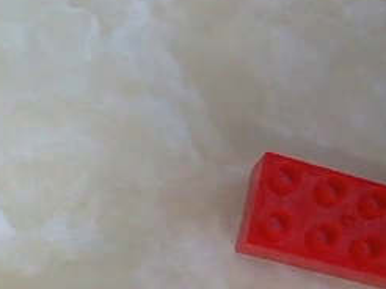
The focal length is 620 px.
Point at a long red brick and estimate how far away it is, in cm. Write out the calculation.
Pixel: (338, 220)
Opposite edges: (328, 273), (352, 176)
Size in the image = √((352 - 328)² + (273 - 176)²) = 100 px
Physical size ≈ 3.3 cm
Depth = focal length × physical size / size in the image = 620 × 3.3 / 100 = 20.5 cm
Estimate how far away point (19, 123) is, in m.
0.204
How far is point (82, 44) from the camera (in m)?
0.214
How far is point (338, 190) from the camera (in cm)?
20.6
